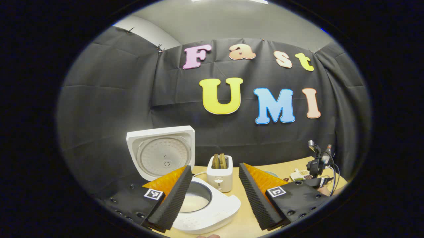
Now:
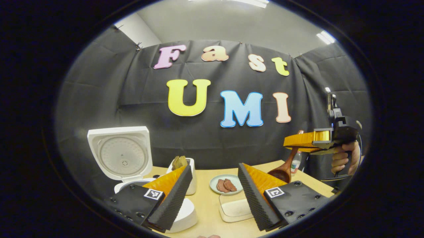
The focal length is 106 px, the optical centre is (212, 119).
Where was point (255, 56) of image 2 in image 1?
[280, 53]
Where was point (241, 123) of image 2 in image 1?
[275, 120]
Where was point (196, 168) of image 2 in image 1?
[233, 165]
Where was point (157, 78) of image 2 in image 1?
[187, 79]
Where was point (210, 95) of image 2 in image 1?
[243, 93]
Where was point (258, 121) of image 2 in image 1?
[290, 117]
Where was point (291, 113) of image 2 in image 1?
[320, 108]
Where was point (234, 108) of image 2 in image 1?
[268, 105]
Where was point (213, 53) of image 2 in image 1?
[240, 51]
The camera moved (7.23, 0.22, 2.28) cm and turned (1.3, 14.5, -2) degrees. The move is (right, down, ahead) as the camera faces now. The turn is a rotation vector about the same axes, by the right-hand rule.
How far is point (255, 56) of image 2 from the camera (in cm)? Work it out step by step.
Match in image 1: (280, 53)
Lens distortion: too large to triangulate
Depth ≈ 82.0 cm
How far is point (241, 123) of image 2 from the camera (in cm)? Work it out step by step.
Match in image 1: (275, 120)
Lens distortion: too large to triangulate
Depth ≈ 82.3 cm
